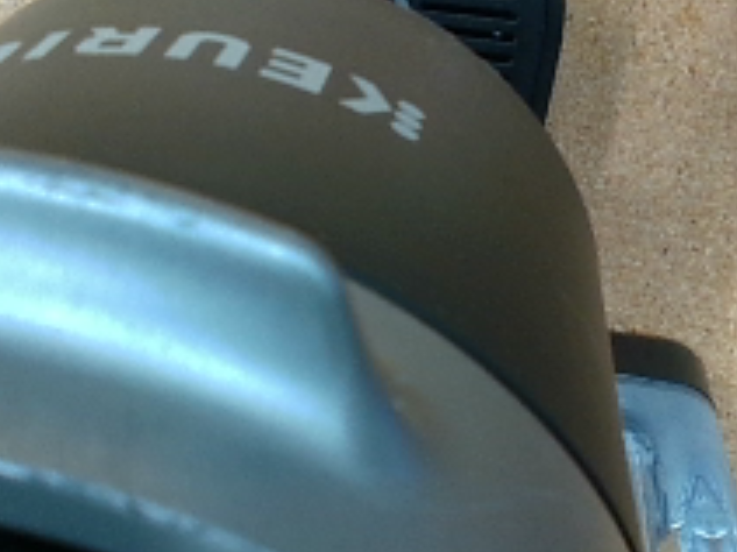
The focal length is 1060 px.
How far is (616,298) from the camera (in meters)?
0.40

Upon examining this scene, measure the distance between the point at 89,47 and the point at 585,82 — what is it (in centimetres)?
26.3

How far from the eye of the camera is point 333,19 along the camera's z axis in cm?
13.6

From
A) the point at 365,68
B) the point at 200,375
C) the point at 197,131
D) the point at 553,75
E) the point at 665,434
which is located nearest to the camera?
the point at 200,375

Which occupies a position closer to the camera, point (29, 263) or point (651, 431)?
point (29, 263)

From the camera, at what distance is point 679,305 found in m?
0.40

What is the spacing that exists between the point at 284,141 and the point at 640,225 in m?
0.29

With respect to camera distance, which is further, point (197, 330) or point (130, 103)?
point (130, 103)

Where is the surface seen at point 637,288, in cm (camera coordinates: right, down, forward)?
(9.9, 0.5, 39.5)

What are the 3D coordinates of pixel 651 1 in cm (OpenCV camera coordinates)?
(8.9, -8.6, 34.4)

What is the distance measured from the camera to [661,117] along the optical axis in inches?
14.27

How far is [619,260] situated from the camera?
39.1cm

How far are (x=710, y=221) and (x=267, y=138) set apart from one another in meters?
0.30

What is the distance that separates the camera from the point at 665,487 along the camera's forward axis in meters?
0.36

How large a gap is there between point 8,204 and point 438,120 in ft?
0.19

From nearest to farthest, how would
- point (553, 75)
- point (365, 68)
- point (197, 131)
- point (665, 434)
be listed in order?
point (197, 131) → point (365, 68) → point (553, 75) → point (665, 434)

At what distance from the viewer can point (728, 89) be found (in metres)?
0.35

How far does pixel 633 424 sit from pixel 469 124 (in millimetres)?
270

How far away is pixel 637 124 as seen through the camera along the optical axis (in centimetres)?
36.4

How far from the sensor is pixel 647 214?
380mm

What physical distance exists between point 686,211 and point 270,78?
0.946 ft

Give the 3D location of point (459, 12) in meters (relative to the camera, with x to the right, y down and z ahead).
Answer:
(0.027, -0.078, 0.322)

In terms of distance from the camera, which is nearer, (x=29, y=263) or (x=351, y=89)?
(x=29, y=263)
